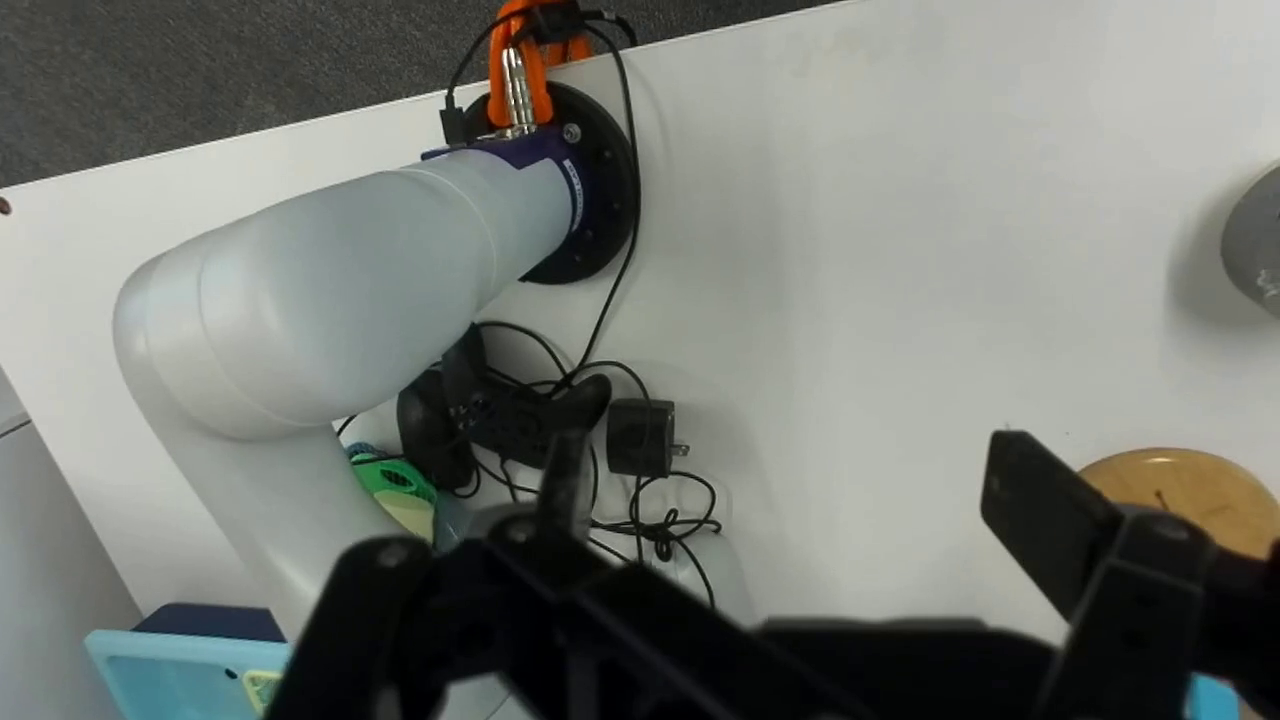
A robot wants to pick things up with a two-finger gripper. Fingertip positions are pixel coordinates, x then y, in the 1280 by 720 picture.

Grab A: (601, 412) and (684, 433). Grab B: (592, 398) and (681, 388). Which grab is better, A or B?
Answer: A

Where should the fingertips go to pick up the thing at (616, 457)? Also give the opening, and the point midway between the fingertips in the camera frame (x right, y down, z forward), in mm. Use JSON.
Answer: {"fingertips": [[600, 439], [689, 435]], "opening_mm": 81, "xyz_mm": [1, 66, 641]}

